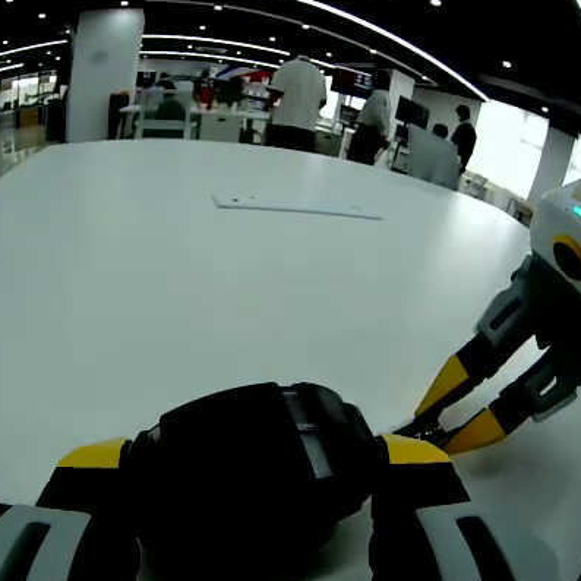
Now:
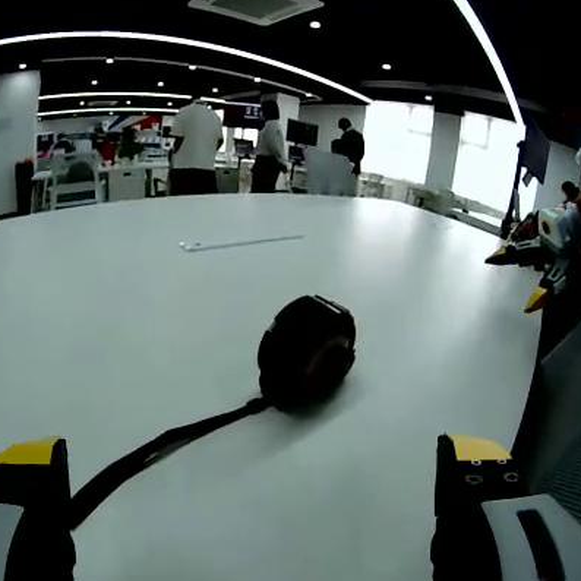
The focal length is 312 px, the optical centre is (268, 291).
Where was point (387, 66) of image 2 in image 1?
[506, 63]
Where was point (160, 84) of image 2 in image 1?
[272, 39]
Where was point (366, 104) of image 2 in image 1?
[482, 101]
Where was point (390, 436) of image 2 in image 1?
out of view
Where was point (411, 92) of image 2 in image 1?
[529, 99]
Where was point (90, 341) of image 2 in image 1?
[9, 310]
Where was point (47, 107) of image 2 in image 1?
[152, 46]
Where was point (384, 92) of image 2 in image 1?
[501, 92]
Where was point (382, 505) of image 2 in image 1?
out of view
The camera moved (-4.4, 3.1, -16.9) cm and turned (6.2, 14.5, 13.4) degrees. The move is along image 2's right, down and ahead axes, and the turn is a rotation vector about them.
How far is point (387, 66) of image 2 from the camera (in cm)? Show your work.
In image 1: (506, 63)
Lens distortion: too large to triangulate
Estimated depth ≈ 406.5 cm
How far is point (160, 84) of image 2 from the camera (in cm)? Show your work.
In image 1: (272, 39)
Lens distortion: too large to triangulate
Estimated depth ≈ 547.5 cm
